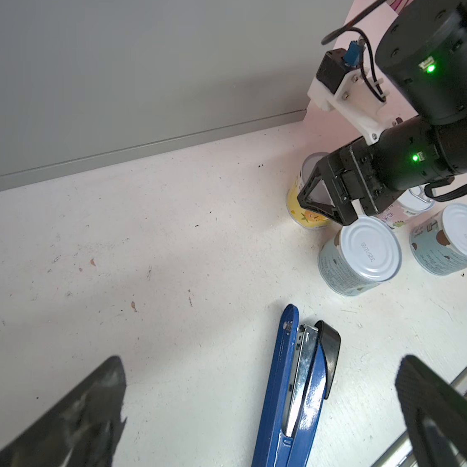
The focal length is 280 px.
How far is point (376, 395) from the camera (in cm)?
30.4
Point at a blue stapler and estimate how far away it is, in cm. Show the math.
Position in the image: (307, 346)
Edge pixels: (267, 385), (327, 397)
Apparent span = √((327 − 267)² + (397 − 385)²) = 61 px
Physical span ≈ 5.8 cm
Distance from the camera = focal length × physical span / apparent span = 280 × 5.8 / 61 = 26.6 cm
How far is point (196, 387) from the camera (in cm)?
27.0
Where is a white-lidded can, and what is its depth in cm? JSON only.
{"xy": [413, 201], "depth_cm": 36.0}
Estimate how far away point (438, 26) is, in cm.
15.5
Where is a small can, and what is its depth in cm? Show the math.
Position in the image: (360, 257)
Edge pixels: (324, 280), (394, 235)
Apparent span = √((394 − 324)² + (280 − 235)²) = 83 px
Physical span ≈ 9.5 cm
Distance from the camera = focal length × physical span / apparent span = 280 × 9.5 / 83 = 32.0 cm
